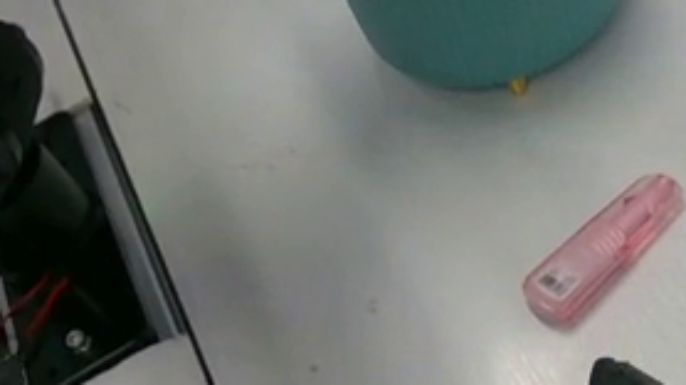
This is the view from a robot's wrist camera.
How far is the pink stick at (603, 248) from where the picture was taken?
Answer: 418 millimetres
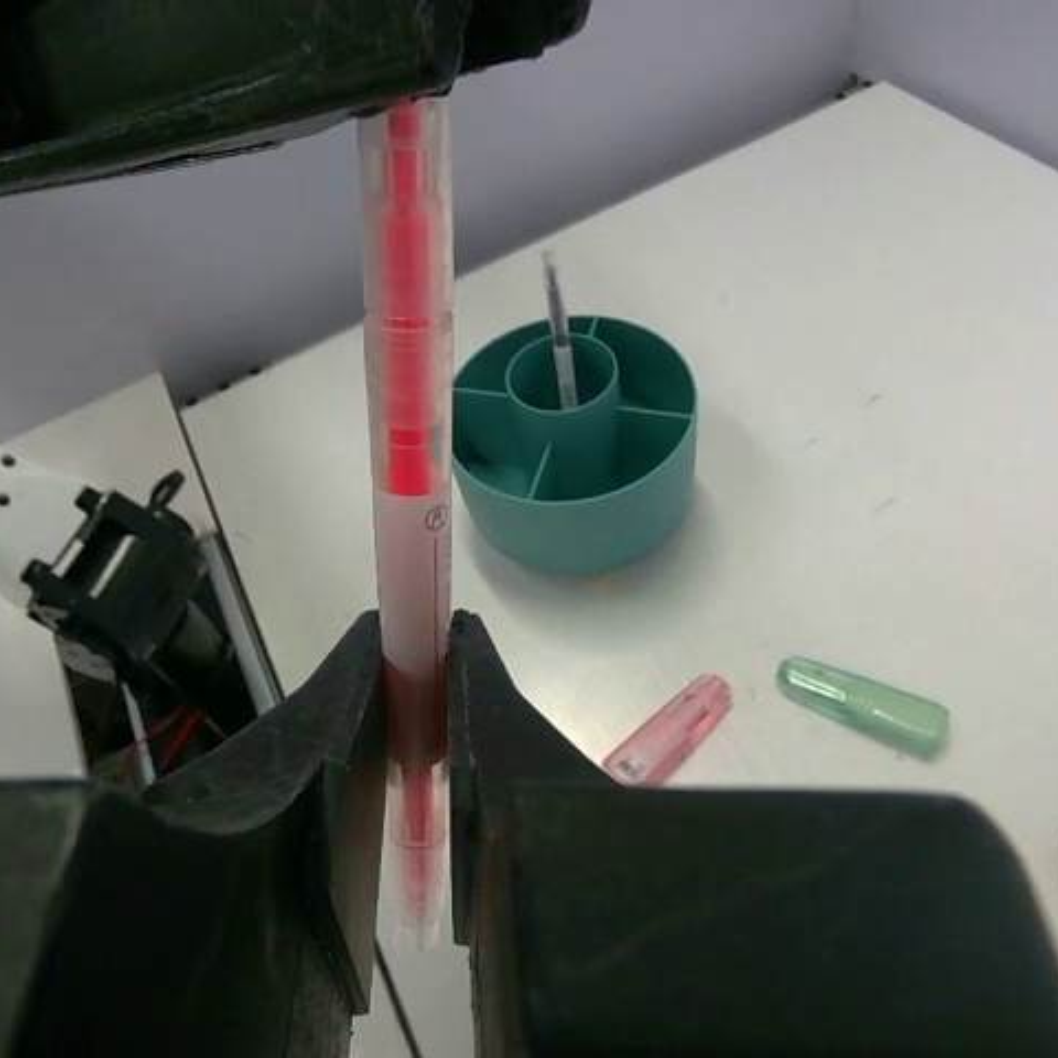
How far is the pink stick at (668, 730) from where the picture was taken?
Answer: 464 millimetres
